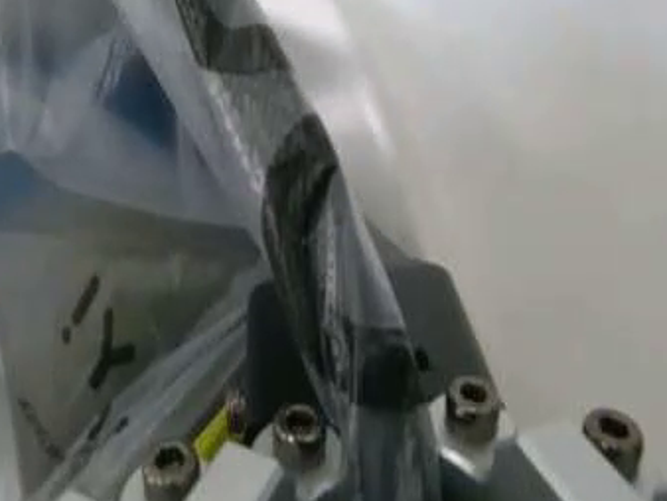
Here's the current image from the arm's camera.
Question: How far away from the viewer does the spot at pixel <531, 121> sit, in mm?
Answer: 312

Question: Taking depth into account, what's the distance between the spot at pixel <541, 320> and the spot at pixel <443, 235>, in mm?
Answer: 63

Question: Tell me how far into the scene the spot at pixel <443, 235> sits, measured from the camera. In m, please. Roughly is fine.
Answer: 0.33

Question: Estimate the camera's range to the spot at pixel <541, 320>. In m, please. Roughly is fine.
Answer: 0.34

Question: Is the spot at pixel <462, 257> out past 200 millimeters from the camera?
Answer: Yes

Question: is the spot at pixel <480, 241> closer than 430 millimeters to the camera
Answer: Yes

